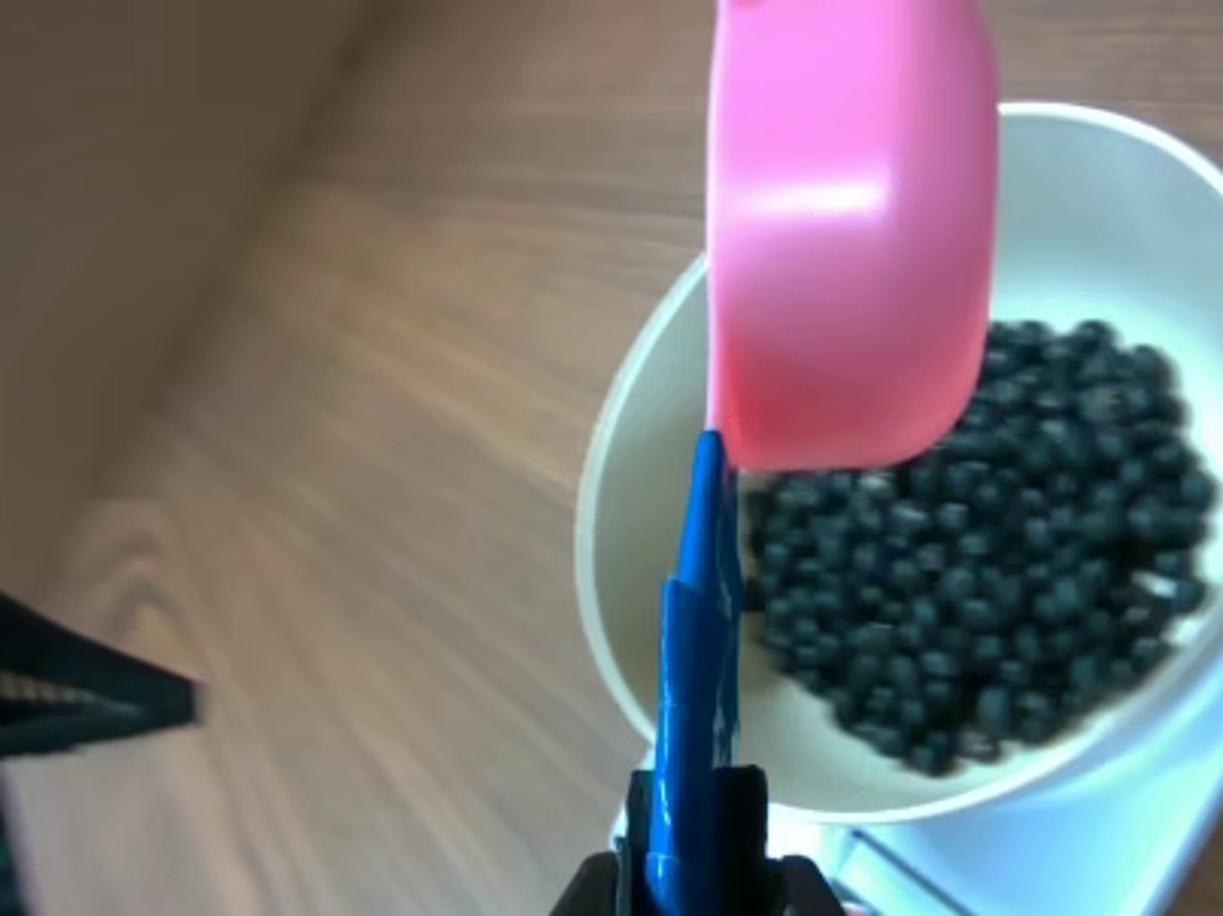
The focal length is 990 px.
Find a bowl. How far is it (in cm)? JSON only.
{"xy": [1136, 247], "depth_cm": 22.5}
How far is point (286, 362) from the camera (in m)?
0.672
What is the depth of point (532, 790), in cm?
38.7
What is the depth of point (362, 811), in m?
0.448
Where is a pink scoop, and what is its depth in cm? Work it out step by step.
Position in the image: (854, 89)
Edge pixels: (708, 235), (990, 235)
Apparent span = 990 - 708 = 282 px
Real span ≈ 3.4 cm
Depth = focal length · real span / apparent span = 990 · 3.4 / 282 = 11.9 cm
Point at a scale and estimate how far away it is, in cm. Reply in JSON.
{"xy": [1009, 896], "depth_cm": 24.0}
